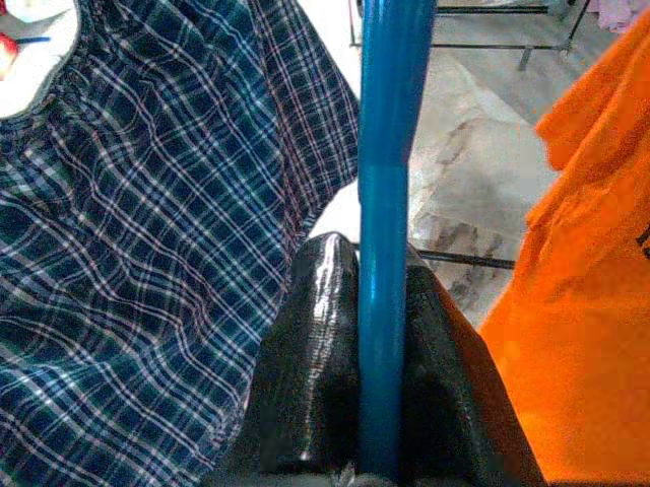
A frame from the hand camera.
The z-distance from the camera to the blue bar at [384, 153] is 6.1 cm.
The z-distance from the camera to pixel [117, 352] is 24.1 cm.
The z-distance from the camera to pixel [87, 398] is 22.8 cm.
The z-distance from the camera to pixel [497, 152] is 97.6 cm.
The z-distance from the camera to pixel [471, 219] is 91.0 cm.
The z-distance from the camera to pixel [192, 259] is 28.9 cm.
